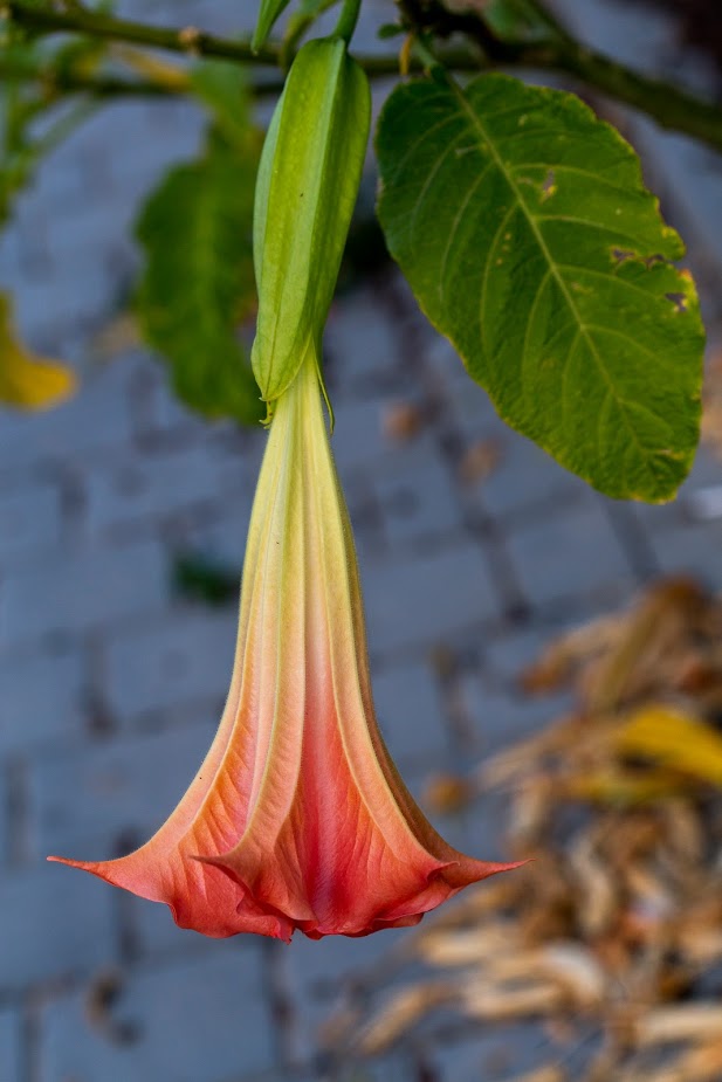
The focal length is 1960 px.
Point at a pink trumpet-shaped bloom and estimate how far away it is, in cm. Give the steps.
Location: (298, 739)
Opposite edges: (289, 936), (308, 360)
Size in the image = √((308 - 289)² + (936 - 360)²) = 576 px
Real size ≈ 16.3 cm
Depth = focal length · real size / size in the image = 1960 · 16.3 / 576 = 55.5 cm
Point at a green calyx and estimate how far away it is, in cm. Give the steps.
Location: (304, 206)
Opposite edges: (269, 409), (332, 38)
Size in the image = √((332 - 269)² + (409 - 38)²) = 376 px
Real size ≈ 11.1 cm
Depth = focal length · real size / size in the image = 1960 · 11.1 / 376 = 57.9 cm
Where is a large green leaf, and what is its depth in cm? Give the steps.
Location: (549, 275)
Opposite edges: (430, 82), (675, 489)
Size in the image = √((675 - 430)² + (489 - 82)²) = 475 px
Real size ≈ 14.9 cm
Depth = focal length · real size / size in the image = 1960 · 14.9 / 475 = 61.5 cm
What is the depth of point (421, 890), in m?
0.532
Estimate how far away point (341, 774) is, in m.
0.555
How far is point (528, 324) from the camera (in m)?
0.609
